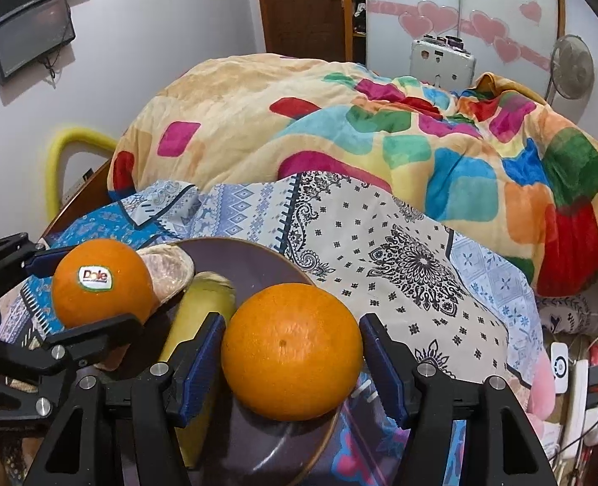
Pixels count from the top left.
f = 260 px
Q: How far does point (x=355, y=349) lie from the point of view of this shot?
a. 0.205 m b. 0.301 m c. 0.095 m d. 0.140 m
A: c
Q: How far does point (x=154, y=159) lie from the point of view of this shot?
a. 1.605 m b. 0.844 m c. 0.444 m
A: c
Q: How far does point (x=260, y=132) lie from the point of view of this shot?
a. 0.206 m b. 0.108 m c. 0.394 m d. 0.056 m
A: c
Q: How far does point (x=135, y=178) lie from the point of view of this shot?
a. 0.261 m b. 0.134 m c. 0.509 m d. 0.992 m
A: c
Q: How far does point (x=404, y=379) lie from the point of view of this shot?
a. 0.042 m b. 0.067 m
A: b
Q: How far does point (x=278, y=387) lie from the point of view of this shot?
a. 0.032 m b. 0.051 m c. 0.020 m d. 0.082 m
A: d
